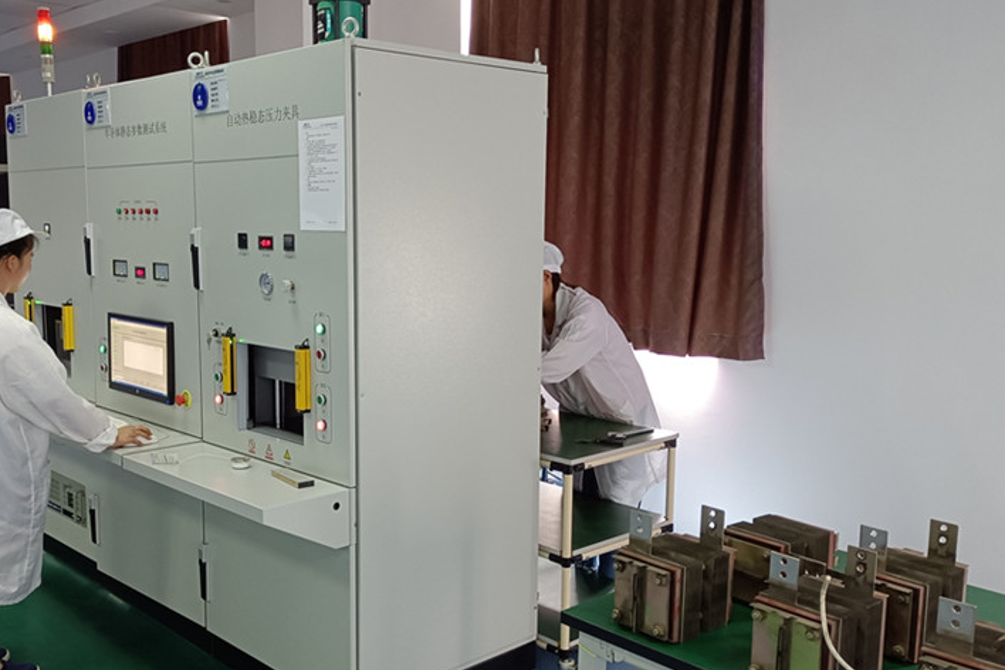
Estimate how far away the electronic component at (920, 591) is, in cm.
181.5
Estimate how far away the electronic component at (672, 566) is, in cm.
189.3
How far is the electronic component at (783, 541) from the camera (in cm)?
202.5
